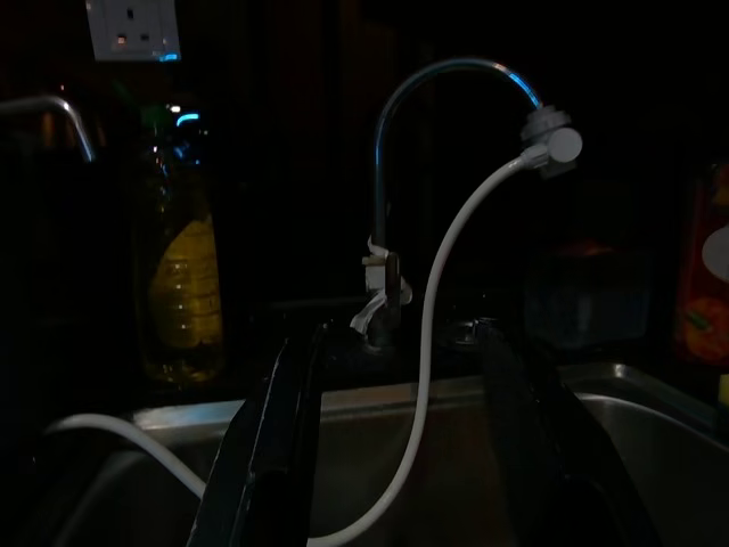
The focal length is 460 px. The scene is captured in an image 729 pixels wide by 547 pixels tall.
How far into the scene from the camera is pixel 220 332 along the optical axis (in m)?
0.447

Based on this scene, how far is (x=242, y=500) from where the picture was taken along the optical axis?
62 millimetres

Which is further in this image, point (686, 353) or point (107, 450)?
point (686, 353)

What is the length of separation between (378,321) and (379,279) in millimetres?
43

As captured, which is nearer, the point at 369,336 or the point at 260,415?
the point at 260,415

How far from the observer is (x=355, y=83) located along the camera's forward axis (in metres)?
0.490

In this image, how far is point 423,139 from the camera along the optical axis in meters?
0.504

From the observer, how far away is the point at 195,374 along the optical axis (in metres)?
0.438

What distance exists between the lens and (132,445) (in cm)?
36.9

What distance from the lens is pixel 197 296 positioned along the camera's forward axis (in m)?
0.439

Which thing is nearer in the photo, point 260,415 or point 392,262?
point 260,415

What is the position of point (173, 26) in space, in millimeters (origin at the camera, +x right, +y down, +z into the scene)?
(-186, -231, 445)

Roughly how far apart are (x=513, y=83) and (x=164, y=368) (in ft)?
1.351

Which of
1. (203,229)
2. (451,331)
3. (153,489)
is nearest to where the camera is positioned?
(153,489)

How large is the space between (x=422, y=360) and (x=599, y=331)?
0.705ft

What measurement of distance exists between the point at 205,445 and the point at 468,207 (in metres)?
0.303

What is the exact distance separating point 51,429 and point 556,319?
0.478 meters

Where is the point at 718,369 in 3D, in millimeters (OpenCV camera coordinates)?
(334, 100, 426)

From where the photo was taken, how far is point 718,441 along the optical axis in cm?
36.3

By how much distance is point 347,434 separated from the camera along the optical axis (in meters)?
0.423

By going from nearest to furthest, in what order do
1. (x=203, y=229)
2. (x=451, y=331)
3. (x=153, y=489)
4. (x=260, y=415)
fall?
1. (x=260, y=415)
2. (x=153, y=489)
3. (x=203, y=229)
4. (x=451, y=331)

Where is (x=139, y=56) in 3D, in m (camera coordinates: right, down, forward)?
(-0.218, -0.202, 0.444)

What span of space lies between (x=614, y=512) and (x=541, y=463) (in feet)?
0.038
